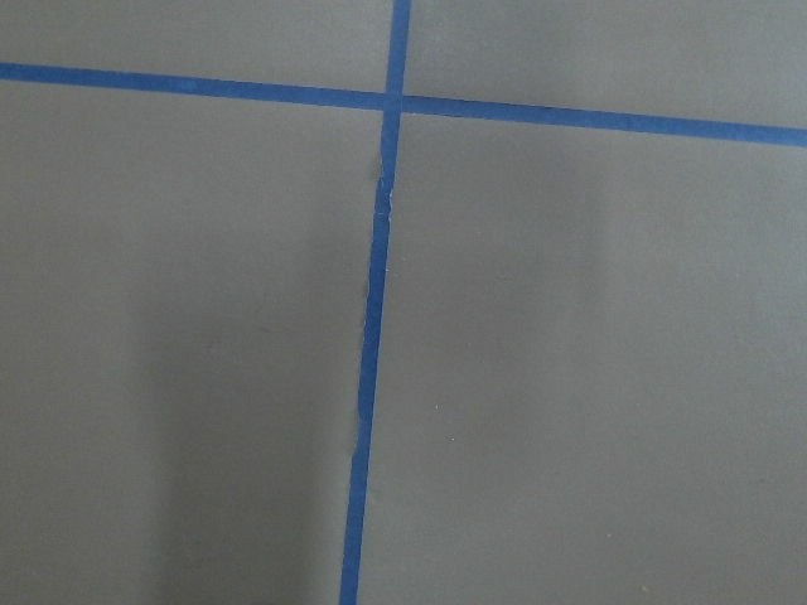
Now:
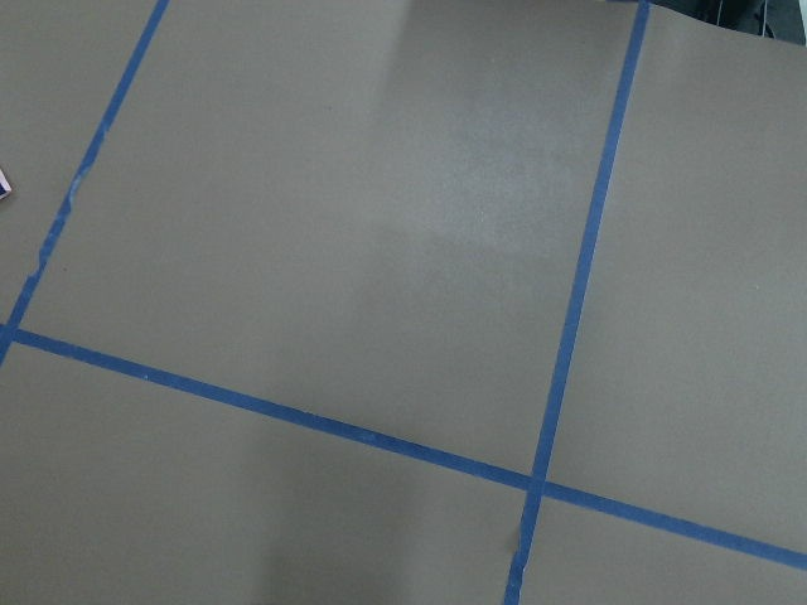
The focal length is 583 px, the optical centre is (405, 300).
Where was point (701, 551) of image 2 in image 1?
[588, 139]
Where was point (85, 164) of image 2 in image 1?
out of view
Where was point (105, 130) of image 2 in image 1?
out of view
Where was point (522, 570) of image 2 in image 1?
[390, 197]
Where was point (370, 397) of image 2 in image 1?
[180, 39]
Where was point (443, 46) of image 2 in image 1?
out of view
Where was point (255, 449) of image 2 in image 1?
[57, 125]
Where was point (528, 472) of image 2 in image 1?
[381, 89]
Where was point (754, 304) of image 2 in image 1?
out of view
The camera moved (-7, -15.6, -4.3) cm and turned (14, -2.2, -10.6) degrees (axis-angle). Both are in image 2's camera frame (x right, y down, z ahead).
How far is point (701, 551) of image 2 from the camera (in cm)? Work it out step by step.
In image 1: (588, 139)
Lens distortion: small
Corrected for the turn = (588, 139) rotated by (-14, 2.2, 10.6) degrees = (620, 321)
Disparity in y = 321 - 551 = -230 px
Pixels from centre = 321 - 300 = 21 px
Depth = (focal length × move down - pixels from centre × move ahead) / disparity = (583 × (-15.6) - 21 × (-4.3)) / (-230) = (-9094.8 - (-90.3)) / (-230) = -9004.5 / (-230) = 39.1 cm
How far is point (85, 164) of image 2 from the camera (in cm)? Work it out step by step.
In image 1: out of view, so can't triangulate
Estimated depth ≈ 47.2 cm
